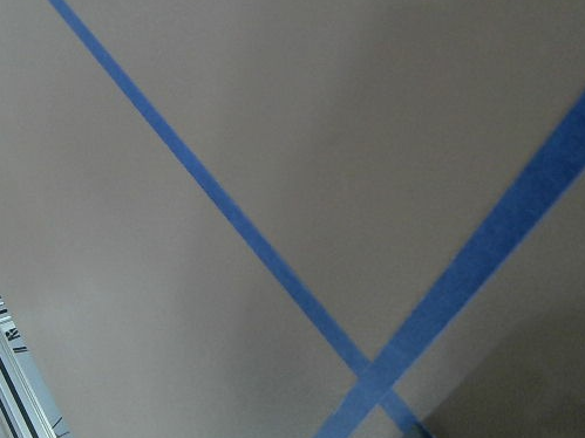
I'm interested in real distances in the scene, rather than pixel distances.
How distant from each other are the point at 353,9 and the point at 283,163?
0.058 m

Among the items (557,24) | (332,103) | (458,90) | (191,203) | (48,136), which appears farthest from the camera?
(48,136)

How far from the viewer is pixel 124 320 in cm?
34.2

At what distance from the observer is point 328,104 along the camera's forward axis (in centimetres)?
16.7

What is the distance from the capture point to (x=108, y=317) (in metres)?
0.363

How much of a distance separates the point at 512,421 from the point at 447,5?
0.110 meters

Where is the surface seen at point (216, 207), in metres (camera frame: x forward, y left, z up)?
(0.228, 0.032, 0.005)

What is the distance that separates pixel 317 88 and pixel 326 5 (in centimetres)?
2.4

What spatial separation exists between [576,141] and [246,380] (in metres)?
0.178

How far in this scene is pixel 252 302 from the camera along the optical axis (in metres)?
0.226

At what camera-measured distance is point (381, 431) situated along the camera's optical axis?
188mm

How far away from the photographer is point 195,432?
30.6cm

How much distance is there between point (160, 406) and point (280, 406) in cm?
13.5

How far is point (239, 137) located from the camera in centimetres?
20.4

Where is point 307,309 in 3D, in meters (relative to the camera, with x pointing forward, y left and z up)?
(0.200, -0.006, -0.034)

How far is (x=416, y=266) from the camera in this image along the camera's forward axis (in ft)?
0.518

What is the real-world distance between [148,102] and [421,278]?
15.5 cm

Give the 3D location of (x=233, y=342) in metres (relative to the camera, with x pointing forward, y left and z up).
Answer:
(0.246, 0.027, -0.057)

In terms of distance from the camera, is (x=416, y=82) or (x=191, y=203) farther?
(x=191, y=203)

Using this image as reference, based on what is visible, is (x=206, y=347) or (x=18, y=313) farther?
(x=18, y=313)

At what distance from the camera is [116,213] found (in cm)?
30.8

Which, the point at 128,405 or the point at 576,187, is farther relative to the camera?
the point at 128,405

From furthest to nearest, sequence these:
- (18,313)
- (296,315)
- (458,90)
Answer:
(18,313)
(296,315)
(458,90)
